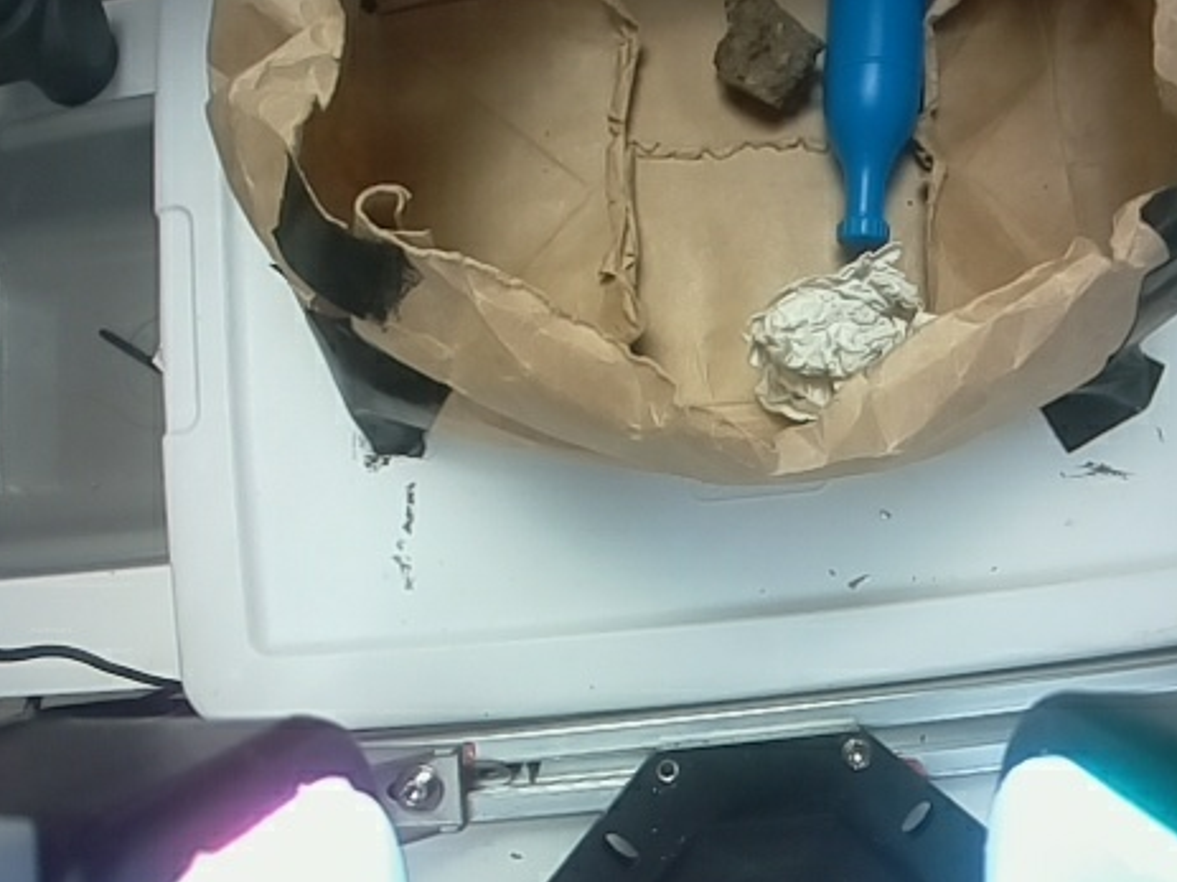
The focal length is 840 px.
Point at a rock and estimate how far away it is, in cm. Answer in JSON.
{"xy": [766, 49], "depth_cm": 27.3}
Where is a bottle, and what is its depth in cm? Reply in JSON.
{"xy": [873, 59], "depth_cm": 26.4}
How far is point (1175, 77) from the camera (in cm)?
19.4
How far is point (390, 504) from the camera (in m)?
0.283
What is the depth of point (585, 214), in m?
0.284
